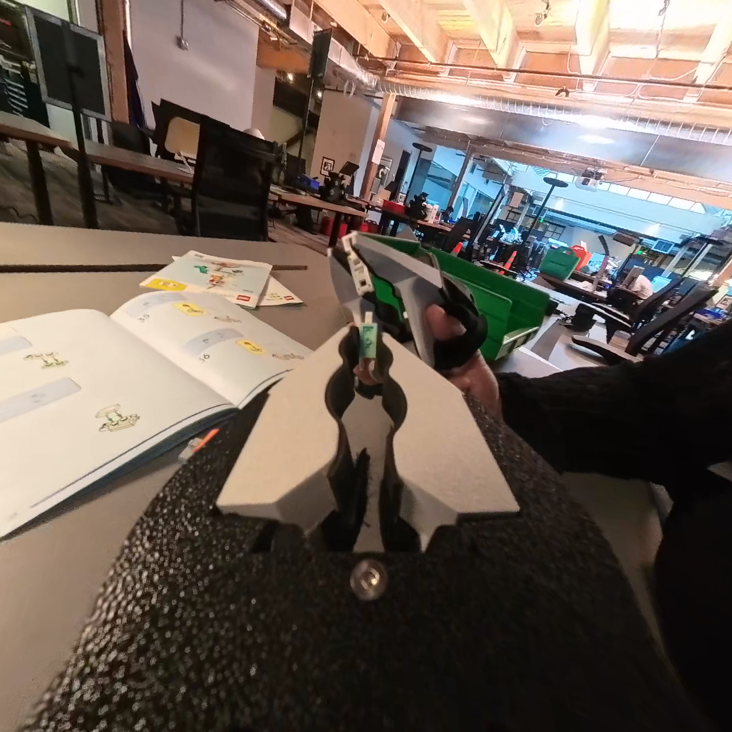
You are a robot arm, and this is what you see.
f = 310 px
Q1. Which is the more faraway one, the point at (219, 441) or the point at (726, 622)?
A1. The point at (726, 622)

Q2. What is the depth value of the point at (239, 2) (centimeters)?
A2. 469.5 centimeters

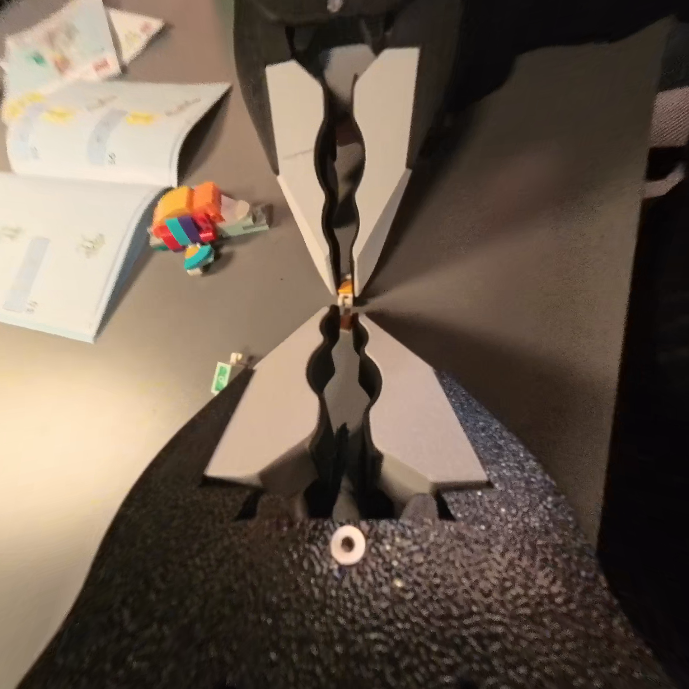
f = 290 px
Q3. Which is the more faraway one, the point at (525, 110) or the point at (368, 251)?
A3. The point at (525, 110)

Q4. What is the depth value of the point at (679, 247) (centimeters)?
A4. 14.8 centimeters

